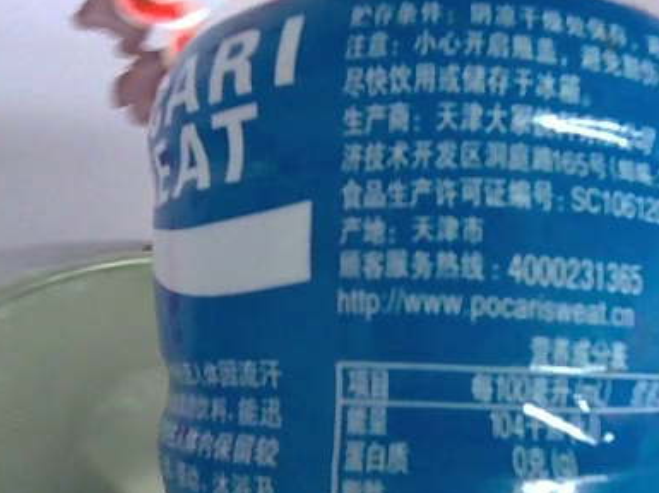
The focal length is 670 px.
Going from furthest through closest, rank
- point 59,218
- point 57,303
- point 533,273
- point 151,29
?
point 59,218, point 151,29, point 57,303, point 533,273

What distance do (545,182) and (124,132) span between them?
365 mm

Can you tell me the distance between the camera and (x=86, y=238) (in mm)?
422

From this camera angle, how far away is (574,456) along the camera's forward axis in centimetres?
5.5

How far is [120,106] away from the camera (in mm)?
385

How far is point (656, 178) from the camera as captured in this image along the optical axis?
0.060m

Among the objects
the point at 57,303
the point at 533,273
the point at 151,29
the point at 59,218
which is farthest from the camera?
the point at 59,218

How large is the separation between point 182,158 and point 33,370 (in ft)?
0.960

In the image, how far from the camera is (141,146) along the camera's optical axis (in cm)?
40.0

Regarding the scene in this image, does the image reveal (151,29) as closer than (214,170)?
No

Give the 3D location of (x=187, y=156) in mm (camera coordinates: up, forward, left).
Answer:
(9, 71, 14)

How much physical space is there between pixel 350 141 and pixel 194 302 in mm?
23

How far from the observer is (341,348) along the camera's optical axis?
58 millimetres

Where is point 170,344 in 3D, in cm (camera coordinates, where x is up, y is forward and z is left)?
(-1.1, 7.4, 1.7)

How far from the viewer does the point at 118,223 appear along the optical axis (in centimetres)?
42.2

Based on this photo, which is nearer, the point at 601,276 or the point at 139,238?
the point at 601,276

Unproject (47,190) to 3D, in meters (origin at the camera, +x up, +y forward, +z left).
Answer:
(0.030, 0.399, 0.155)

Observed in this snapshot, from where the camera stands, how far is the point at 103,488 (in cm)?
39.6

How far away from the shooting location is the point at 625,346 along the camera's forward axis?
5.7cm

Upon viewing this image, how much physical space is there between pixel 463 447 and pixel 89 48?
13.98 inches

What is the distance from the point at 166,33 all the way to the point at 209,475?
13.32 inches

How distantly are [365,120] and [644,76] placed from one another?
2.6 cm

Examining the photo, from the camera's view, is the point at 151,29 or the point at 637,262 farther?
the point at 151,29
